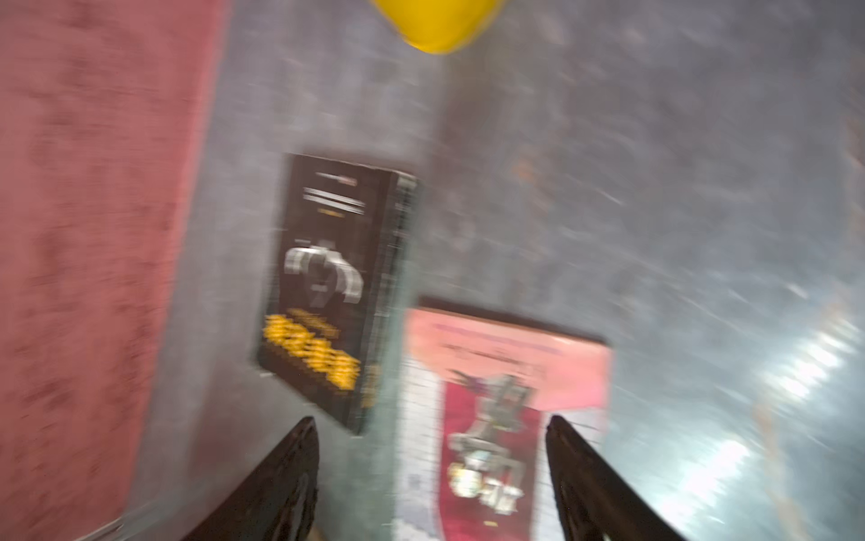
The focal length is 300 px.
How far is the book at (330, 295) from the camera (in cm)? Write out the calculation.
Real size ≈ 20.9 cm
Edge pixels: (310, 401), (356, 164)
Size in pixels = √((356 - 310)² + (401 - 164)²) = 241 px
Depth = focal length × real size / size in pixels = 300 × 20.9 / 241 = 26.0 cm
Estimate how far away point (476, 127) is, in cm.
21.4
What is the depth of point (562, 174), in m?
0.186
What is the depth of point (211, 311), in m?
0.423
